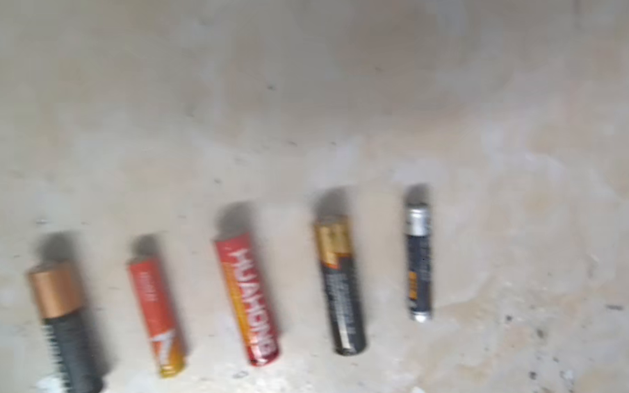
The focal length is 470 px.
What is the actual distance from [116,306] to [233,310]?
0.149ft

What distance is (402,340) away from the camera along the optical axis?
7.46 inches

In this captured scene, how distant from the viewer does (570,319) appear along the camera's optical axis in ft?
0.653

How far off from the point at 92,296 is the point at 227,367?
58 millimetres

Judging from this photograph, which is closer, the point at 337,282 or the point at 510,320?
the point at 337,282

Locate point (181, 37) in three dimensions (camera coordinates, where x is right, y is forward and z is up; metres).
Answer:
(-0.045, 0.162, 0.049)

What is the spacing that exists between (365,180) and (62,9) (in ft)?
0.381

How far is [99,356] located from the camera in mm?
170

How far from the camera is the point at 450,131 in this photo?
0.181 metres

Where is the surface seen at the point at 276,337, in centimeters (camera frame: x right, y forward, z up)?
(-1.4, 17.1, -5.0)

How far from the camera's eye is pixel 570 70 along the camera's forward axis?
18.4cm

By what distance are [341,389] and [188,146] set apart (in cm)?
11.0

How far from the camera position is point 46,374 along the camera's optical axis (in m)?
0.170

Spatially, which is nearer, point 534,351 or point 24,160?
point 24,160

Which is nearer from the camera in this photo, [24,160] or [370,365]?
[24,160]

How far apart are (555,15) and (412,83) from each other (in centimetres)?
5.6

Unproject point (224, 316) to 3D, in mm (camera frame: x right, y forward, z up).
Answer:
(-35, 177, -44)

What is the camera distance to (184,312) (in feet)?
0.572

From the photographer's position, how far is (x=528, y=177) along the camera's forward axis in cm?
18.8

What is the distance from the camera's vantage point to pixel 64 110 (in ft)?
0.523

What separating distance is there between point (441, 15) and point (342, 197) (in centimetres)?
6.9
